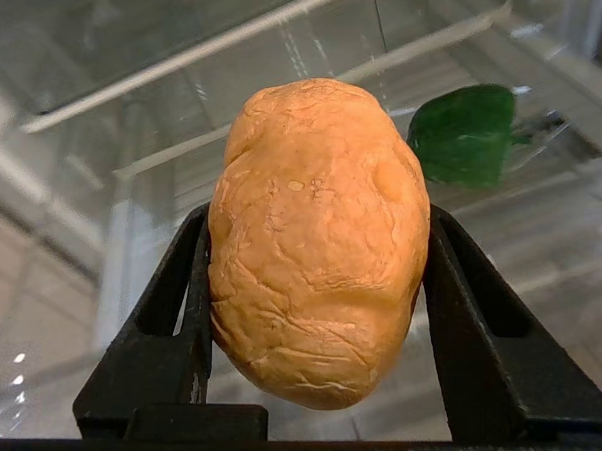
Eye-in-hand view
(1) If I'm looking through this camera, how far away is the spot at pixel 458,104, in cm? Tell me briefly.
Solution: 32.9 centimeters, roughly.
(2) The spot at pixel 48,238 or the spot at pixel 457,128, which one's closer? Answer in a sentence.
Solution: The spot at pixel 457,128 is nearer.
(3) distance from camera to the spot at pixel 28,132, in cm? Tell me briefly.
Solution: Around 34.0 centimeters.
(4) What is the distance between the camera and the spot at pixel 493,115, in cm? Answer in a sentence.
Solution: I'd estimate 31.6 centimeters.
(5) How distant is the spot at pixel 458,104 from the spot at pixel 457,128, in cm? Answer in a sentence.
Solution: My estimate is 1.9 centimeters.
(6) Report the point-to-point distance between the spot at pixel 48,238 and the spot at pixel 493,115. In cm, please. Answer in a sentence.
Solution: The distance is about 42.8 centimeters.
